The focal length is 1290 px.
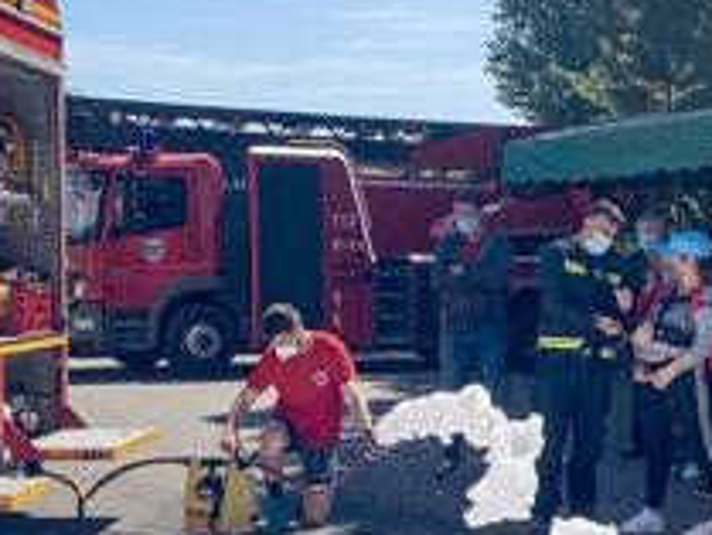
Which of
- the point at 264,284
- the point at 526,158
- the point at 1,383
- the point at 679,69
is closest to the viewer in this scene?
the point at 1,383

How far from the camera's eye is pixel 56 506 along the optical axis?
30.0 ft

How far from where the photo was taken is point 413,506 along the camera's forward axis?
864 cm

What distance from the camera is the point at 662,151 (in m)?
10.6

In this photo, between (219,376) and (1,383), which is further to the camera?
(219,376)

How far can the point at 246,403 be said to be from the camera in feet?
26.4

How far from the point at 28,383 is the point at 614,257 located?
12.8ft

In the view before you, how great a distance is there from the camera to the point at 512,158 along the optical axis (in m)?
12.1

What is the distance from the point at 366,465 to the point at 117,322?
7.38m

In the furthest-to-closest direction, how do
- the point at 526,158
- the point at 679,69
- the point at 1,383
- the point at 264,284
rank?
1. the point at 679,69
2. the point at 264,284
3. the point at 526,158
4. the point at 1,383

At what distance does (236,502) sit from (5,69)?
3069 mm

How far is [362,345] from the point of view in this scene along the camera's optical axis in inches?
664

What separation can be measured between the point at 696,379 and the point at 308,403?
2.44m

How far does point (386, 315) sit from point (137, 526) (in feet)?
29.6

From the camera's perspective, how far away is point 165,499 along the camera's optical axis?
918cm

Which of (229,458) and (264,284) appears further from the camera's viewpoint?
(264,284)

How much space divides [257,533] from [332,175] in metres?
8.99

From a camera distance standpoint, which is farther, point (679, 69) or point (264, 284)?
point (679, 69)

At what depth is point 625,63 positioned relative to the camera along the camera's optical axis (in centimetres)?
2453

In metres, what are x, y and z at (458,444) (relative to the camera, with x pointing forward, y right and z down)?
(9.96, 0.79, 1.35)

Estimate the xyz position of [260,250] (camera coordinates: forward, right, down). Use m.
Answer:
(16.36, -1.19, -0.23)

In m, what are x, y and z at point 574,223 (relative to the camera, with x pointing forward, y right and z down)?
(17.17, 2.94, -0.60)

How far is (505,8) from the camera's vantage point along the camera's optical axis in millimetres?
37548
